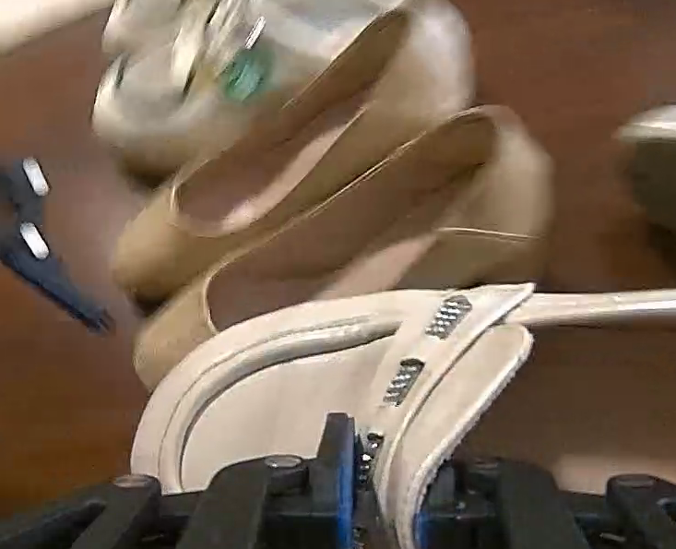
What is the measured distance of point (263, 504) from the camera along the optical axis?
8.8cm

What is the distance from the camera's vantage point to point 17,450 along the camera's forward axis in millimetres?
336

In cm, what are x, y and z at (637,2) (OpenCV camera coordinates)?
(19.1, -17.9, 39.3)

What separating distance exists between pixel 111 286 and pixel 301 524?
30.5 centimetres

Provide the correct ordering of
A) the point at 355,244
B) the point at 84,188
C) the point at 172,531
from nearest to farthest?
the point at 172,531 < the point at 355,244 < the point at 84,188

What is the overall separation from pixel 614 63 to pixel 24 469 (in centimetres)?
40.4

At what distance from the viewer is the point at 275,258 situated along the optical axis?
0.984 feet

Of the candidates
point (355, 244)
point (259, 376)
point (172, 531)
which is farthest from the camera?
point (355, 244)

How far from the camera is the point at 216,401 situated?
148mm

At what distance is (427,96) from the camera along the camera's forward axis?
0.294m

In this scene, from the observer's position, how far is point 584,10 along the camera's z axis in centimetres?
39.8

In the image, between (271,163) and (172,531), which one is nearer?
(172,531)

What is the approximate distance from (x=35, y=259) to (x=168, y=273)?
0.090 metres

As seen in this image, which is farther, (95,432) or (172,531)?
(95,432)

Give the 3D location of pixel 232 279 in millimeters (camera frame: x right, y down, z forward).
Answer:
(-46, 2, 301)

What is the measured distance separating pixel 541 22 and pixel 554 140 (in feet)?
0.317

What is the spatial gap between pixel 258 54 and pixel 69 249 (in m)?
0.162

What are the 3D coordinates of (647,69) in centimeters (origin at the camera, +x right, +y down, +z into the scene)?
(18.1, -12.3, 36.7)

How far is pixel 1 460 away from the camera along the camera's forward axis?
335 millimetres

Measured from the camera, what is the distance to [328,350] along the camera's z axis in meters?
0.144

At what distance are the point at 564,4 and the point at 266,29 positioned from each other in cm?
20.2

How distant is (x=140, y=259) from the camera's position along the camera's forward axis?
1.100 feet

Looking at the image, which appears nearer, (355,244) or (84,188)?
(355,244)
